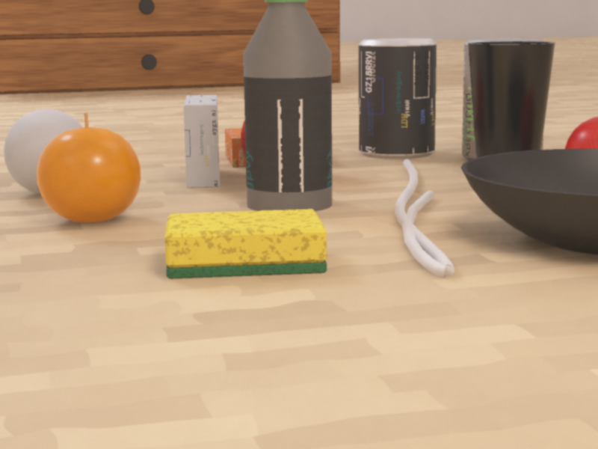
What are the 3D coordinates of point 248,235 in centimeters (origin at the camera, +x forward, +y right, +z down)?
(54.8, -2.7, 0.6)

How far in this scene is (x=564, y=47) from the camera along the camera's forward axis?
3291mm

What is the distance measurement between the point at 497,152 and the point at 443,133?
357mm

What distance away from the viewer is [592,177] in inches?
27.43

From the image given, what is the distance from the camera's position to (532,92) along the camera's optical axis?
78.2 centimetres

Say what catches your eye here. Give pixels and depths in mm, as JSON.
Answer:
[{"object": "bottle", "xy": [288, 112], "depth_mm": 705}]

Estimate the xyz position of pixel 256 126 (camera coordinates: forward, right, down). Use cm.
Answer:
(71.6, -3.0, -6.8)

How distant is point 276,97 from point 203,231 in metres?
0.18

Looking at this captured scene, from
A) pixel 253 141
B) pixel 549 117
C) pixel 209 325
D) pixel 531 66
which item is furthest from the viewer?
pixel 549 117

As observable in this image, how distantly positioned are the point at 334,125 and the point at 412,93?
0.988 ft

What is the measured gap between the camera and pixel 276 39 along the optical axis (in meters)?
0.70

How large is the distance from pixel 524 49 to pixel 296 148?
19.8 cm

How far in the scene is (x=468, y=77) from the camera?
36.60 inches

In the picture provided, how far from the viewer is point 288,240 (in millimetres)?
551

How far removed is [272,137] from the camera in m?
0.71

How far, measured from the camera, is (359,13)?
4038mm

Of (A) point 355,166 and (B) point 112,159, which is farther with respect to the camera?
(A) point 355,166

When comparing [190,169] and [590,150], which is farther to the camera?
[190,169]
